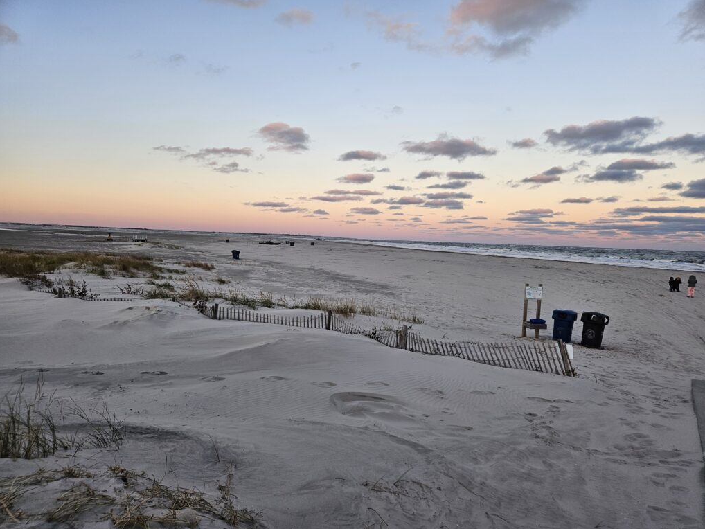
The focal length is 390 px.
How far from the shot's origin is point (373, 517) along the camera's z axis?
2.97 m

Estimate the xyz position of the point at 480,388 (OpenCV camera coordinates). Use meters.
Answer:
(2.11, 2.04, 6.40)

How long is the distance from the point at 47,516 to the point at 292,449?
6.82 ft

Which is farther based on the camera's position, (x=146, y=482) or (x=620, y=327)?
(x=620, y=327)

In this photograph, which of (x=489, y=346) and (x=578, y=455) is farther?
(x=489, y=346)

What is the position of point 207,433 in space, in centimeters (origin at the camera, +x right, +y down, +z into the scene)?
(-148, 173, 398)

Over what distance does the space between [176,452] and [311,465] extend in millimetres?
1209

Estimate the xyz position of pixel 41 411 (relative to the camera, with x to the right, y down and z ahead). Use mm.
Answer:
(-3425, 1622, 4282)

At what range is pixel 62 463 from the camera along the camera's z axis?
9.19 feet

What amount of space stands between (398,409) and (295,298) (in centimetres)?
1239

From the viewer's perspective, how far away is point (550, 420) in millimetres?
5343

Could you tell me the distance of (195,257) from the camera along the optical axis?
39223 mm

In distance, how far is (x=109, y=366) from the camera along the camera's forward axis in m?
6.20

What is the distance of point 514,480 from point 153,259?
3064cm

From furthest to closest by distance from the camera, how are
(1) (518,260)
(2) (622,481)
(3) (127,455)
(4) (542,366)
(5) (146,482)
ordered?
(1) (518,260) > (4) (542,366) > (2) (622,481) > (3) (127,455) > (5) (146,482)

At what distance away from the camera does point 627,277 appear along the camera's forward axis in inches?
1328

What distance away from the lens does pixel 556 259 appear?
63652 millimetres

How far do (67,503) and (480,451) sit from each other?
12.3 feet

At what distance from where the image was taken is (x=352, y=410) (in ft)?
16.6

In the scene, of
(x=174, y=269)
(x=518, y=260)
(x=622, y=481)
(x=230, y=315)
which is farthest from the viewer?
(x=518, y=260)

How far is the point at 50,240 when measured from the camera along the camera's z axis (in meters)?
58.4

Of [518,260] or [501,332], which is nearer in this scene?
[501,332]

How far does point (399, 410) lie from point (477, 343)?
5.39 metres
